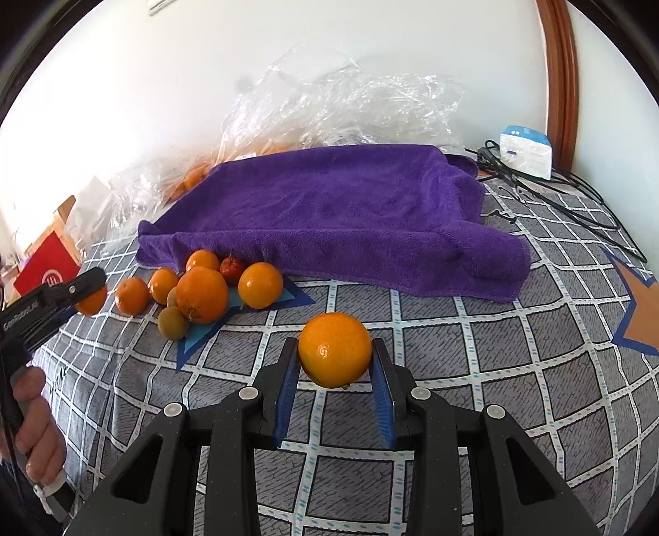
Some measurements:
Q: Where along the depth axis is the white-blue box @ column 527, row 151, counting from the camera? [meters]
A: 0.257 metres.
Q: Where along the depth axis is the purple towel @ column 338, row 210, counting from the camera? [meters]
A: 0.246 metres.
Q: Where along the depth axis is the smaller orange @ column 335, row 349, counting from the camera? [meters]
A: 0.099 metres.
Q: Where along the depth axis is the surface at column 495, row 173, counting from the camera? [meters]
A: 0.278 metres.
Q: Where along the depth axis is the surface at column 195, row 331, counting from the camera? [meters]
A: 0.172 metres.
Q: Where along the depth axis is the surface at column 512, row 162, counting from the camera? [meters]
A: 0.286 metres.
Q: Which lies at the greater depth: the surface at column 479, row 137 or the surface at column 292, row 460?
A: The surface at column 479, row 137.
